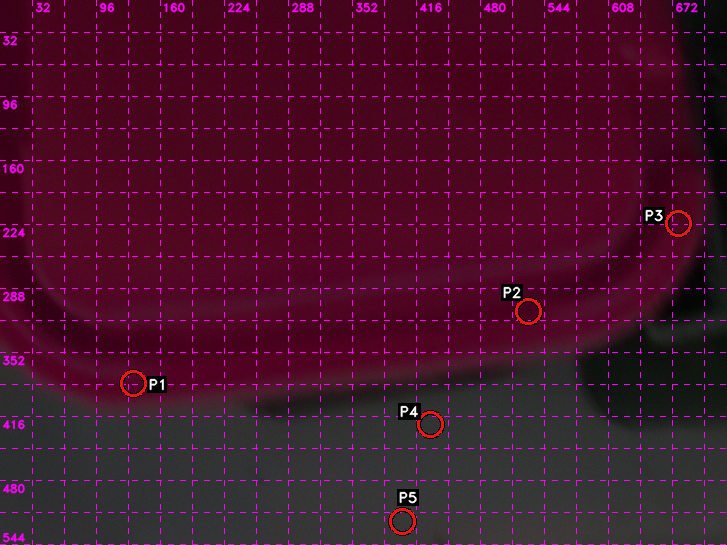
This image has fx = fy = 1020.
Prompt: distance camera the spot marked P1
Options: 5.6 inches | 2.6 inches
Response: 2.6 inches

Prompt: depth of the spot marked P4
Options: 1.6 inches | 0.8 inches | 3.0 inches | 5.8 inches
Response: 5.8 inches

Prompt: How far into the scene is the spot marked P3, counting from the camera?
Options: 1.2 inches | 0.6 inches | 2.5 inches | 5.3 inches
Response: 2.5 inches

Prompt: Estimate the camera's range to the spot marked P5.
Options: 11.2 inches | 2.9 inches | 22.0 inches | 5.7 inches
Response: 5.7 inches

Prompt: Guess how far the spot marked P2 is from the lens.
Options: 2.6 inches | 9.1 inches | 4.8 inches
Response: 2.6 inches

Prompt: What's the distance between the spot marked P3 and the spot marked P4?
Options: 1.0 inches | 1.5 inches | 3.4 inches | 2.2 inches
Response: 3.4 inches

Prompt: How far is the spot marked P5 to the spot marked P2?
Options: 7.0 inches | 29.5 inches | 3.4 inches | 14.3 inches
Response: 3.4 inches

